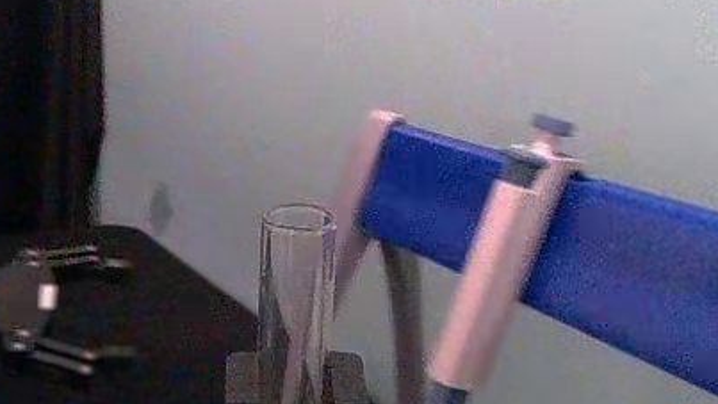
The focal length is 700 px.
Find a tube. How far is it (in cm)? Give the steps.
Pixel: (298, 232)
Edge pixels: (259, 359), (323, 361)
Size in pixels = √((323 − 259)² + (361 − 359)²) = 64 px
Actual size ≈ 1.3 cm
Distance = focal length × actual size ÷ size in pixels = 700 × 1.3 ÷ 64 = 14.2 cm
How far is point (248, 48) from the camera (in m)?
0.74
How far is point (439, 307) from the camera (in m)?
0.55
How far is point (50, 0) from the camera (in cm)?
102.3
